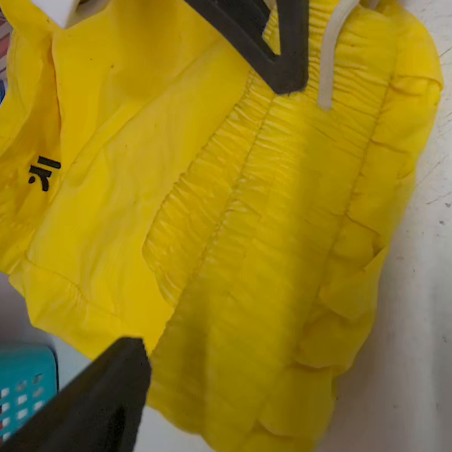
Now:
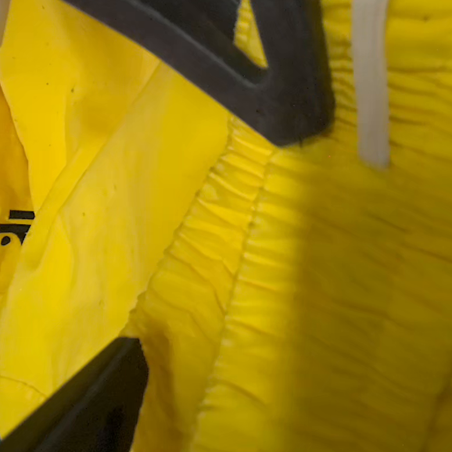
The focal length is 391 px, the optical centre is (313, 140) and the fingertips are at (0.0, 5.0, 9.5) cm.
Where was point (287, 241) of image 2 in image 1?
[278, 138]
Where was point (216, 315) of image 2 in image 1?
[228, 182]
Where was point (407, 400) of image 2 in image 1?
[327, 217]
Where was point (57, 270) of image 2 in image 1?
[96, 186]
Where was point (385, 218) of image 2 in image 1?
[325, 133]
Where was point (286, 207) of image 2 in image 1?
[279, 122]
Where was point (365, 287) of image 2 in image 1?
[313, 162]
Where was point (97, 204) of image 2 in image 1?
[138, 138]
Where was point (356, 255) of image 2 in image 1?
[310, 148]
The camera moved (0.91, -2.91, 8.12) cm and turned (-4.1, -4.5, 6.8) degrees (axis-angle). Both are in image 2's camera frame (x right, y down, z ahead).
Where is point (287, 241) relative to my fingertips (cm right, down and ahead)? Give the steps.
Match in image 1: (278, 138)
Lens distortion: small
With the camera's turn undone = (278, 138) rotated by (4.1, 4.5, -6.8) degrees = (307, 112)
Disparity in y = 112 - 241 = -129 px
Pixels from centre = 112 - 140 = -28 px
Depth = (focal length * move down - pixels from centre * move ahead) / disparity = (391 * (-2.91) - (-28) * 8.12) / (-129) = (-1137.81 - (-227.36)) / (-129) = -910.45 / (-129) = 7.1 cm
Right of the camera = (x - centre x) * depth / focal length = (287 - 313) * 7.1 / 391 = -0.5 cm
Down from the camera = (y - centre y) * depth / focal length = (241 - 140) * 7.1 / 391 = 1.8 cm
Offset = (right, down, depth) - fingertips = (-0.5, 1.8, 7.1) - (0.0, 5.0, 9.5) = (-0.5, -3.2, -2.4) cm
If I closed now, would that point be between the fingertips? no
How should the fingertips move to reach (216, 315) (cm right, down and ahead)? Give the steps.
Match in image 1: (228, 182)
Lens distortion: small
With the camera's turn undone = (228, 182) rotated by (4.1, 4.5, -6.8) degrees = (264, 161)
Disparity in y = 161 - 315 = -154 px
Pixels from centre = 161 - 140 = 21 px
Depth = (focal length * move down - pixels from centre * move ahead) / disparity = (391 * (-2.91) - 21 * 8.12) / (-154) = (-1137.81 - 170.52) / (-154) = -1308.33 / (-154) = 8.5 cm
Right of the camera: about -2.1 cm
Down from the camera: about 3.6 cm
Offset = (right, down, depth) - fingertips = (-2.1, 3.6, 8.5) - (0.0, 5.0, 9.5) = (-2.1, -1.4, -1.0) cm
If I closed now, would that point be between the fingertips? maybe
